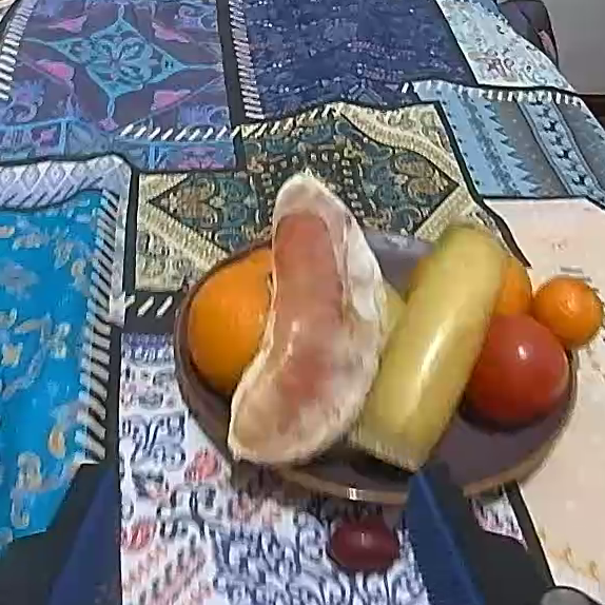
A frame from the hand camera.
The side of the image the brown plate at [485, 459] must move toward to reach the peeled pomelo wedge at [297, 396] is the left.
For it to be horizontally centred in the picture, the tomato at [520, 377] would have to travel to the left.
